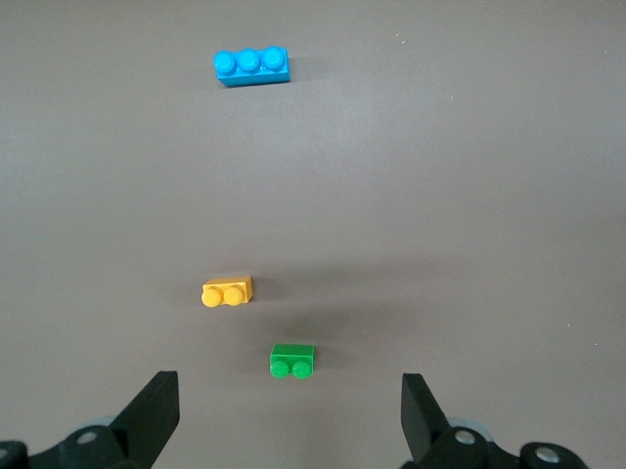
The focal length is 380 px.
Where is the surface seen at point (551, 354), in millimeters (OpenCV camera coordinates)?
(363, 178, 580)

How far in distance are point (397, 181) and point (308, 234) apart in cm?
15.1

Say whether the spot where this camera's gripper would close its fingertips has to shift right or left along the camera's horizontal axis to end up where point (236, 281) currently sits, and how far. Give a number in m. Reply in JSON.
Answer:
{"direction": "left", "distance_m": 0.105}

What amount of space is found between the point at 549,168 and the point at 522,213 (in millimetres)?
72

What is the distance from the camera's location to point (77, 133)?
0.550 metres

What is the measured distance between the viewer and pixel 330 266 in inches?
22.43

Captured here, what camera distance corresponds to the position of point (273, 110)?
0.538 meters

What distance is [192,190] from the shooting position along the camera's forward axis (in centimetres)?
55.8

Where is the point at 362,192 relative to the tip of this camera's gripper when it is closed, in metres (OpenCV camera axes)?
(0.078, -0.129, 0.387)

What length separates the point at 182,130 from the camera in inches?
21.45

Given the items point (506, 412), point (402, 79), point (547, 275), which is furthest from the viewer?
point (506, 412)

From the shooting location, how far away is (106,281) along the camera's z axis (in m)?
0.584

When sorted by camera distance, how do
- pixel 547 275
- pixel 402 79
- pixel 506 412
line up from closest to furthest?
pixel 402 79, pixel 547 275, pixel 506 412

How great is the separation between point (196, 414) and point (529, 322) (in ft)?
1.793

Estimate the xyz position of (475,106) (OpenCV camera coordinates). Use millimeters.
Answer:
(224, -186, 528)

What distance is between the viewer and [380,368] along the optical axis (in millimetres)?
592

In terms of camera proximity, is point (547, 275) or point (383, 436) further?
point (383, 436)

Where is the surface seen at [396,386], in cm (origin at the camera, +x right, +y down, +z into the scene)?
(12.7, 23.3, 59.6)

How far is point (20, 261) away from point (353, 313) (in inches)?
20.56

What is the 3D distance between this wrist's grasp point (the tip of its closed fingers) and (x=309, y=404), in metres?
0.486

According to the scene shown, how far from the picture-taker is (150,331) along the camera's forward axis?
0.595 metres

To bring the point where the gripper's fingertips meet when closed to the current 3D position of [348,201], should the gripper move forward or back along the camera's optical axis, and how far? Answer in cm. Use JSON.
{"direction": "forward", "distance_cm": 39.0}

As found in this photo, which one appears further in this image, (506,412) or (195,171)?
(506,412)

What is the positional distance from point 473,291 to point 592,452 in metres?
0.335

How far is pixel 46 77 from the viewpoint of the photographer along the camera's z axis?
1.766 ft

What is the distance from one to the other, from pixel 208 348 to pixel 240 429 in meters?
0.148
